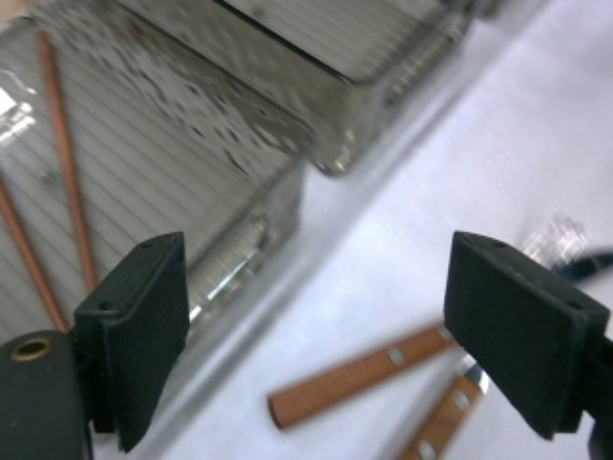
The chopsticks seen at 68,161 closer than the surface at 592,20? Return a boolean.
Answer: True
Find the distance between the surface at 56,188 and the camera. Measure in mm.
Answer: Roughly 227 millimeters from the viewpoint.
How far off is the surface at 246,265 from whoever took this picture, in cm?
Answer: About 18.8 centimeters.
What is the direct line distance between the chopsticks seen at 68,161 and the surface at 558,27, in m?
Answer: Around 0.351 meters, point to point.
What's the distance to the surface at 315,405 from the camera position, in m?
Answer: 0.183 meters, roughly.
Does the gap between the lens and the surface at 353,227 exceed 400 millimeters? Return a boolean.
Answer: False
